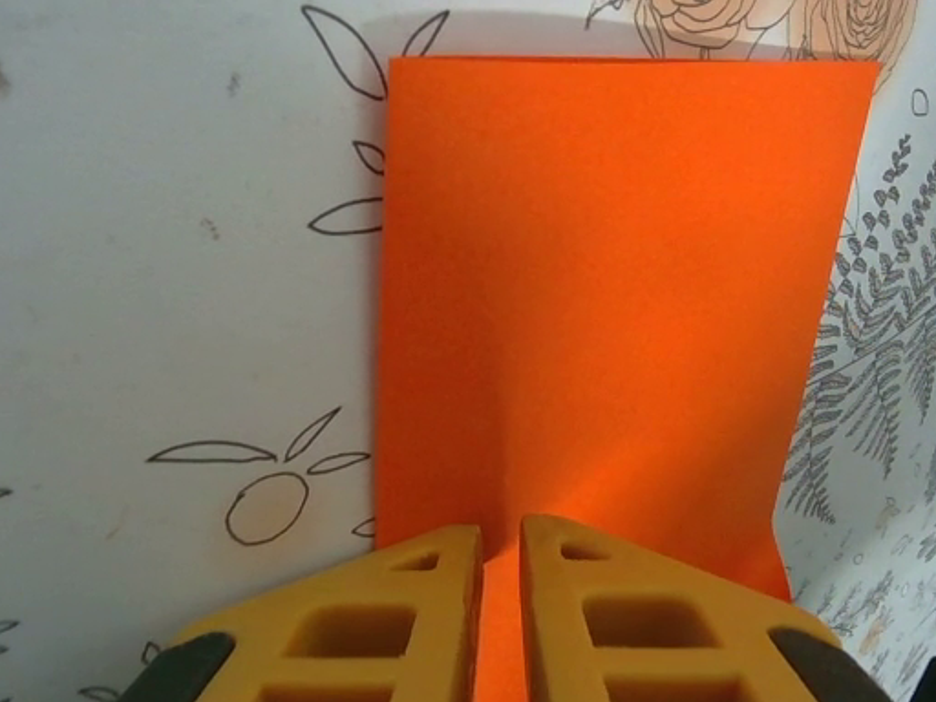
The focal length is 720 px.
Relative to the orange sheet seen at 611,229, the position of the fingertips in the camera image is lower.
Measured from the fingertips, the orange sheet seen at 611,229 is 44 mm away.
